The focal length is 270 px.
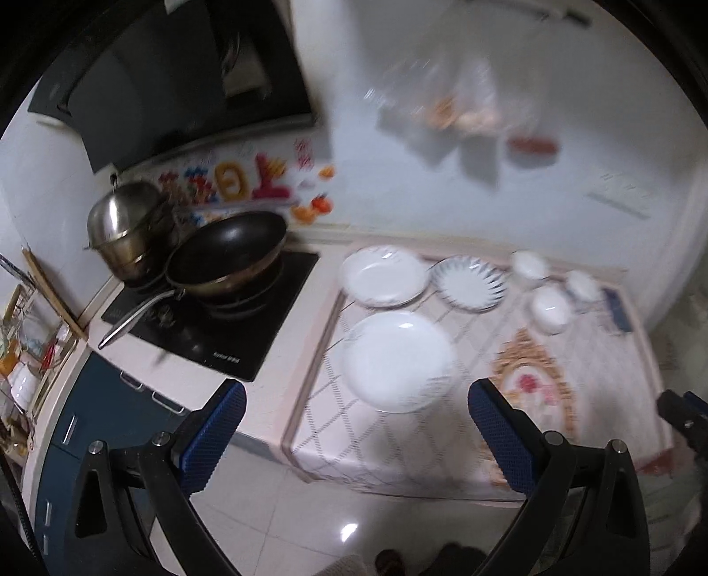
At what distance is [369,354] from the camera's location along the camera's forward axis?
0.493m

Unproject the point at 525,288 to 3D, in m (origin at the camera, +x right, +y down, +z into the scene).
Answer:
(0.423, -0.033, 0.583)

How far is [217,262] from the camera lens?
0.639 metres

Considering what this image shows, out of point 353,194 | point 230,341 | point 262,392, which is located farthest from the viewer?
point 353,194

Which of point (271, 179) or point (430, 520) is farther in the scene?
point (430, 520)

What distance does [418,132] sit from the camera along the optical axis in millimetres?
490

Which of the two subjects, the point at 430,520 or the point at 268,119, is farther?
the point at 430,520

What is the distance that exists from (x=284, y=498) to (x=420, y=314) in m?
0.974

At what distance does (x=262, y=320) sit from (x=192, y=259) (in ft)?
0.880

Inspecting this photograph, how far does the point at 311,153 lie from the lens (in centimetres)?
57.8

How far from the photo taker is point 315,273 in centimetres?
67.2

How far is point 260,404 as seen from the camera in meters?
0.425

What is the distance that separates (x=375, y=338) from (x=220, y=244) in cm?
47.3

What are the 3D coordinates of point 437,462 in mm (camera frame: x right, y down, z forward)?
(121, 236, 337)

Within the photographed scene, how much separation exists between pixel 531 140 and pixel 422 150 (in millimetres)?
244

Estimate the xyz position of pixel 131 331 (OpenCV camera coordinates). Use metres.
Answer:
(-0.616, 0.081, 0.558)

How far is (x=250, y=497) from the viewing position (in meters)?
0.889

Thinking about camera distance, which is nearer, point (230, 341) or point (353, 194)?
point (230, 341)

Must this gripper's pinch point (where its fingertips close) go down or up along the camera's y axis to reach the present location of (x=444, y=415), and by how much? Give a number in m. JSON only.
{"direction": "down", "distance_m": 0.148}

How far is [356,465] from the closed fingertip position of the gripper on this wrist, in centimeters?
29.5

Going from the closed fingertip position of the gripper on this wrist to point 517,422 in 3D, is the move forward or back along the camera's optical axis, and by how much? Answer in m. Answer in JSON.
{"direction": "back", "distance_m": 0.057}

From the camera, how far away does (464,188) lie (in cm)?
55.6

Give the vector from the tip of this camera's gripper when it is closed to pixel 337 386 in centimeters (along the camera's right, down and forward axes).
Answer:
(-3.0, 10.9, 31.6)

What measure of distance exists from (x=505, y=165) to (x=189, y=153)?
850mm

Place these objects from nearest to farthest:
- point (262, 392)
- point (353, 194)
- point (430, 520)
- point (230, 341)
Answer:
point (262, 392), point (230, 341), point (353, 194), point (430, 520)

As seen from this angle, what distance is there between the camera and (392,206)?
25.06 inches

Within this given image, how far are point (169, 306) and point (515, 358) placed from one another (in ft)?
2.730
